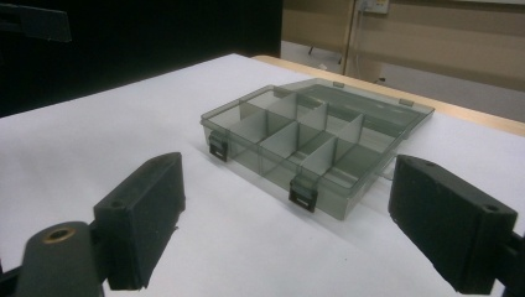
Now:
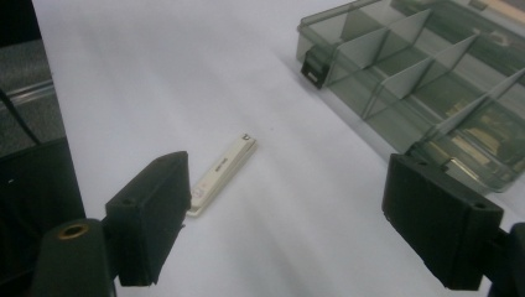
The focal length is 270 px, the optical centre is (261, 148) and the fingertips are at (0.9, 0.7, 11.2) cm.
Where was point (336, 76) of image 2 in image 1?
[237, 149]
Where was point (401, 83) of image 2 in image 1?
[281, 143]
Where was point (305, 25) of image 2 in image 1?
[205, 119]
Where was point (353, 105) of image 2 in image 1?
[252, 167]
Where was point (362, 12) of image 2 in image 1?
[249, 103]
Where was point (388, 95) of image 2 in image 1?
[269, 153]
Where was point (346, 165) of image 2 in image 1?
[250, 212]
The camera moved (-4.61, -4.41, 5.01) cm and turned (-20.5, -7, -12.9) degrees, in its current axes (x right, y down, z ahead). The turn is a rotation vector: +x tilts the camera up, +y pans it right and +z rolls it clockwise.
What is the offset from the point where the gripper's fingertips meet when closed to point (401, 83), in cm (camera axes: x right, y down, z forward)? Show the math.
Same point in image 1: (281, 143)
Lens distortion: small
Without the rotation = (281, 143) rotated by (20.5, 7, 12.9) degrees = (330, 50)
Parallax in x = 330 - 401 = -71 px
Pixels from centre = 330 - 261 = 69 px
Depth = (focal length · move right - pixels from centre · move ahead) / parallax = (270 · (-4.61) - 69 · 5.01) / (-71) = (-1244.7 - 345.69) / (-71) = -1590.39 / (-71) = 22.4 cm
Right of the camera = (x - centre x) · depth / focal length = (401 - 261) · 22.4 / 270 = 11.6 cm
Down from the camera = (y - centre y) · depth / focal length = (83 - 148) · 22.4 / 270 = -5.4 cm
Offset = (right, down, depth) - fingertips = (11.6, -5.4, 22.4) - (0.9, 0.7, 11.2) = (10.7, -6.1, 11.2) cm
Is that point where the fingertips would close? no
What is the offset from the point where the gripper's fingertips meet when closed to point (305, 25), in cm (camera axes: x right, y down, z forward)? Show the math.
Same point in image 1: (205, 119)
Lens distortion: small
Without the rotation = (205, 119) rotated by (20.5, 7, 12.9) degrees = (255, 5)
Parallax in x = 255 - 305 = -50 px
Pixels from centre = 255 - 261 = -6 px
Depth = (focal length · move right - pixels from centre · move ahead) / parallax = (270 · (-4.61) - (-6) · 5.01) / (-50) = (-1244.7 - (-30.06)) / (-50) = -1214.64 / (-50) = 24.3 cm
Right of the camera = (x - centre x) · depth / focal length = (305 - 261) · 24.3 / 270 = 4.0 cm
Down from the camera = (y - centre y) · depth / focal length = (25 - 148) · 24.3 / 270 = -11.1 cm
Offset = (right, down, depth) - fingertips = (4.0, -11.1, 24.3) - (0.9, 0.7, 11.2) = (3.1, -11.8, 13.1) cm
Is that point where the fingertips would close? no
